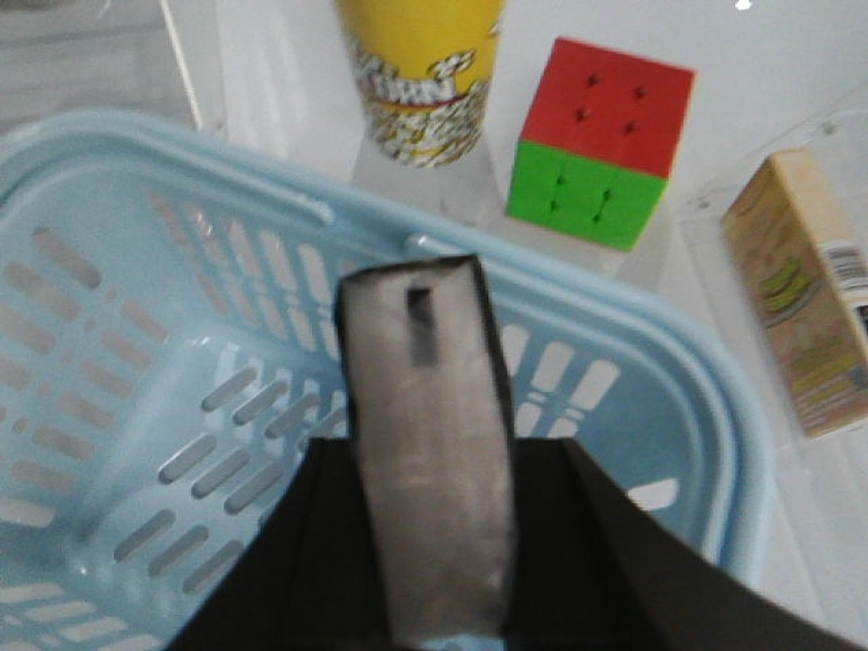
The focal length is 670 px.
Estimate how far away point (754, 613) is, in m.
0.072
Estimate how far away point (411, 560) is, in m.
0.086
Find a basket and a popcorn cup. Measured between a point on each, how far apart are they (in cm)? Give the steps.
Basket: pixel (172, 263), depth ~ 35.5 cm
Popcorn cup: pixel (423, 53), depth ~ 35.9 cm
Difference across the image ~ 17.4 cm
Depth difference = 35.9 - 35.5 = 0.4 cm
Total distance = sqrt(difference across the image**2 + depth difference**2) = sqrt(17.4**2 + 0.4**2) = 17.4 cm
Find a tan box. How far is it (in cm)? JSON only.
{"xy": [800, 261], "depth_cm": 37.7}
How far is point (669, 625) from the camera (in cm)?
6.9
